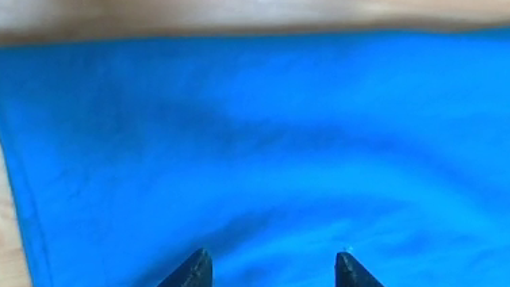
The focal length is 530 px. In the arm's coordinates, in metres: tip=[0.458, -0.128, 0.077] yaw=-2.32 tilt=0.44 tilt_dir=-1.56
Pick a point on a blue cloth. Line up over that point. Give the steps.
Blue cloth: pixel (507, 173)
Where the gripper would land: (221, 165)
Error right in the picture: about 0.136 m
Error up in the picture: about -0.028 m
Picture right, in the arm's axes = (cos(yaw), sin(yaw)) = (cos(-2.32), sin(-2.32)) = (-0.681, -0.732)
Picture up, in the arm's axes = (-sin(yaw), cos(yaw)) = (0.732, -0.681)
Move = error right * picture right + error up * picture up = 0.136 * (-0.681, -0.732) + (-0.028) * (0.732, -0.681) = (-0.113, -0.080) m
Target = tip + move = (0.458, -0.128) + (-0.113, -0.080) = (0.345, -0.208) m
Distance to move = sqrt((-0.113)^2 + (-0.080)^2) = 0.138 m
Lined up already (within 0.02 m)? 0.138 >= 0.02, so no
